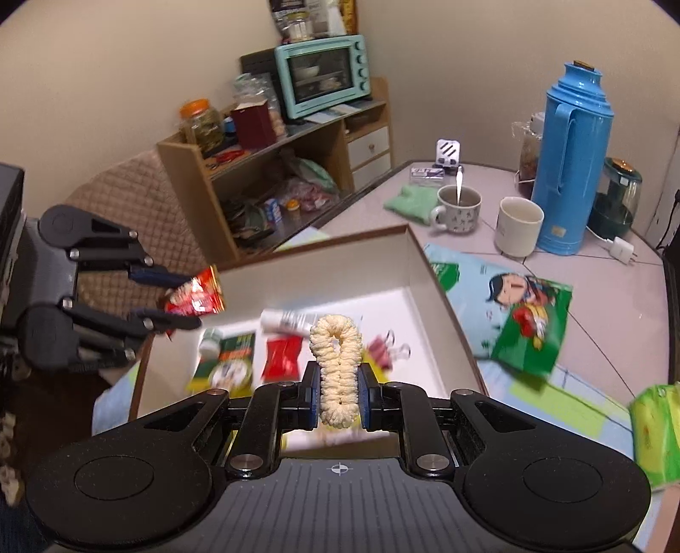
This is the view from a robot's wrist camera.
Seen from the camera, the blue thermos seen at (568, 158) lies at a depth of 369 mm.
In camera coordinates, the spot at pixel (324, 169) has a depth of 1300 mm.
Between the green-and-yellow packet seen at (230, 357) and the green cartoon-printed bag seen at (523, 323), the more distant from the lens is the green-and-yellow packet.
Looking through the camera, the spot at pixel (150, 94) is about 813 mm away.
